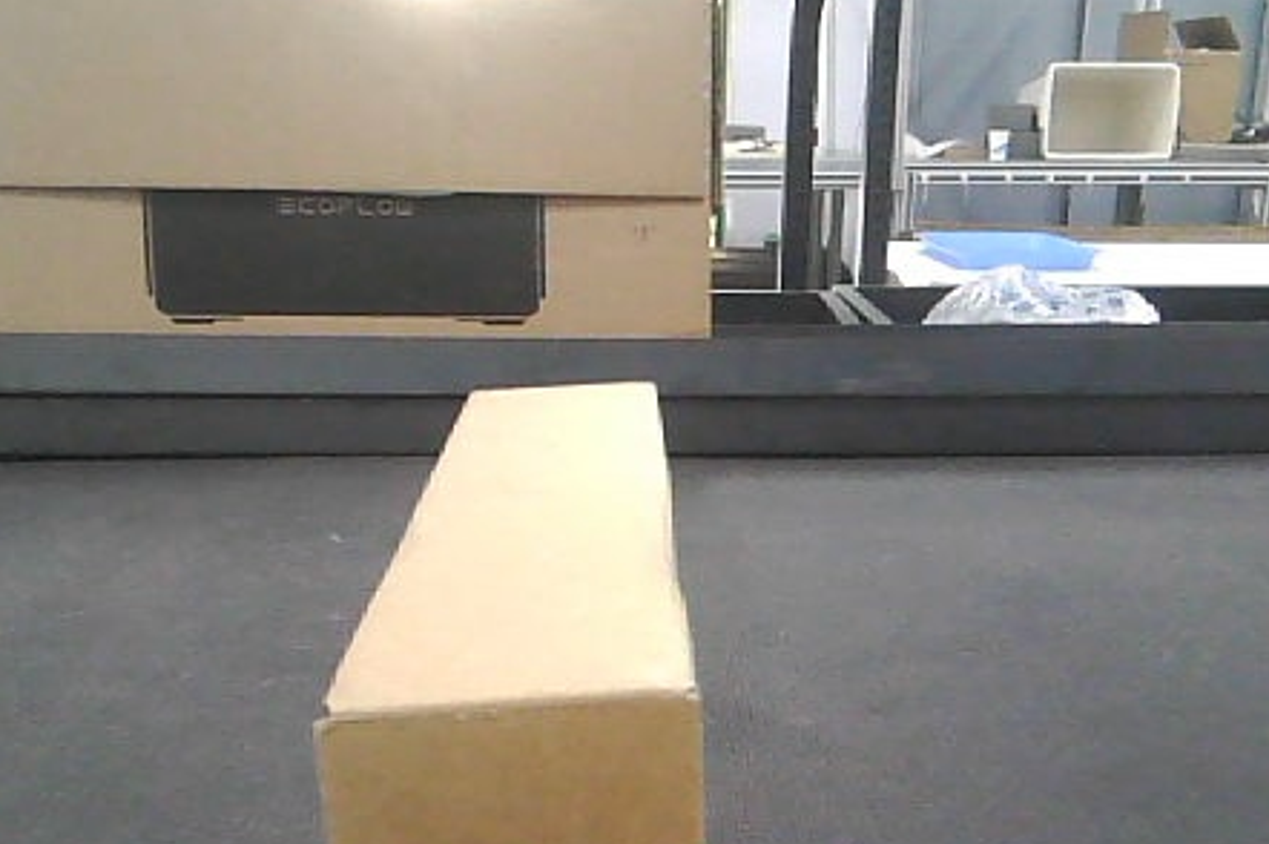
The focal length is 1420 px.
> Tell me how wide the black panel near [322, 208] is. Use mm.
75 mm
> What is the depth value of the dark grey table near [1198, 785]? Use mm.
506 mm
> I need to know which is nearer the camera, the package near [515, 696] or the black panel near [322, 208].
The package
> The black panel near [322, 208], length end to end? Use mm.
244 mm
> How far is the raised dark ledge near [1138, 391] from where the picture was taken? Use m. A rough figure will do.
0.94 m
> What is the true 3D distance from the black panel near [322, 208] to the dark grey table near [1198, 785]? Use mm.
635 mm
